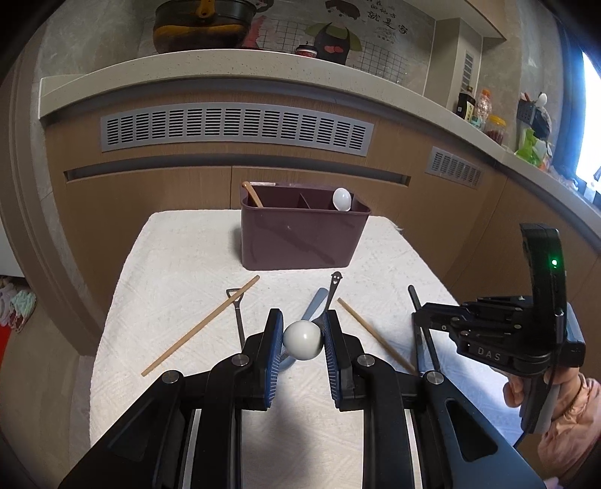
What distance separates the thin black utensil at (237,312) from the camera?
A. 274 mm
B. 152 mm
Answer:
A
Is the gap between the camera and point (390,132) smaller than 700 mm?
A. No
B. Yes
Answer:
B
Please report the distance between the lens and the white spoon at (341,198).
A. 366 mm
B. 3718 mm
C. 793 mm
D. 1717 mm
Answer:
A
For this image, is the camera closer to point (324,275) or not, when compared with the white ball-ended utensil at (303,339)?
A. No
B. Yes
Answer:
A
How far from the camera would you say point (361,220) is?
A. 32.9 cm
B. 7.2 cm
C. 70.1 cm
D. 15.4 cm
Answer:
A
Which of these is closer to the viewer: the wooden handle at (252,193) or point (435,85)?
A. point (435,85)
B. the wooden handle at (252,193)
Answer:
B
